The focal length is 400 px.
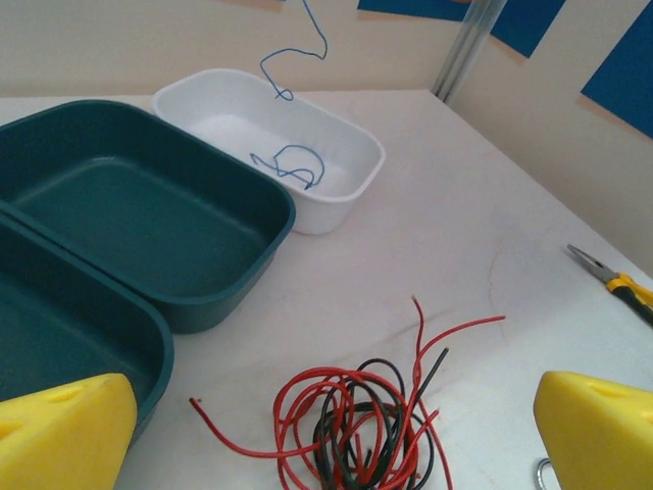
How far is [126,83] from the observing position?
516 millimetres

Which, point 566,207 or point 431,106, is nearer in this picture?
point 566,207

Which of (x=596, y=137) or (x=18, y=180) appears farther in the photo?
(x=596, y=137)

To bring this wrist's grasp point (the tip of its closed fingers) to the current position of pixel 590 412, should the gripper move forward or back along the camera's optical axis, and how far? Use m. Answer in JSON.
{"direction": "back", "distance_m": 0.018}

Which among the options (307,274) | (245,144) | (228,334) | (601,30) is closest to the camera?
(228,334)

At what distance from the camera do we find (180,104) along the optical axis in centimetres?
45.7

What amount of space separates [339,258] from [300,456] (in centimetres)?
19.6

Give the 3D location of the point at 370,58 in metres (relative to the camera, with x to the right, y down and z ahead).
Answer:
(0.076, -0.324, 0.697)

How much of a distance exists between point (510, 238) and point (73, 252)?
0.491 meters

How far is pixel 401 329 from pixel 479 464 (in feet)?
0.409

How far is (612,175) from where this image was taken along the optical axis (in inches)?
24.78

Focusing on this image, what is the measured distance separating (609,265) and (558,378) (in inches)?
22.74

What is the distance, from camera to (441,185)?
0.573 meters

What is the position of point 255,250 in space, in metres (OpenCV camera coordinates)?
(-0.069, 0.006, 0.390)

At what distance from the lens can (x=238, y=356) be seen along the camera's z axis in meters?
0.316

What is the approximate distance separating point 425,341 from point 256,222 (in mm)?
199

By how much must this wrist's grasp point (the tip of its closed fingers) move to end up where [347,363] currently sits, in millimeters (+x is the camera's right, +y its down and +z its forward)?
(15, 66, 244)

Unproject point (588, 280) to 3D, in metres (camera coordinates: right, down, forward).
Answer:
(0.338, 0.046, 0.515)

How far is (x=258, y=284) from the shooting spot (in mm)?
369

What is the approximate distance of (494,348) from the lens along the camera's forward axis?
39.4 cm

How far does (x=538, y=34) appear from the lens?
678 millimetres

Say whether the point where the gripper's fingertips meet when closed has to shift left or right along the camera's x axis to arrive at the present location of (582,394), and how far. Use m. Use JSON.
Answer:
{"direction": "right", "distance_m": 0.048}

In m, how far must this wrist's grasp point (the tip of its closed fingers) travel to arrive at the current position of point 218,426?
0.219

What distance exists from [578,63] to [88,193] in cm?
72.4

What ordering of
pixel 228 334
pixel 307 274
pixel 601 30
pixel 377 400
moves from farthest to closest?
pixel 601 30 > pixel 307 274 > pixel 228 334 > pixel 377 400

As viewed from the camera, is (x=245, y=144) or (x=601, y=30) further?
(x=601, y=30)

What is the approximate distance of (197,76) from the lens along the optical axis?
1.533 feet
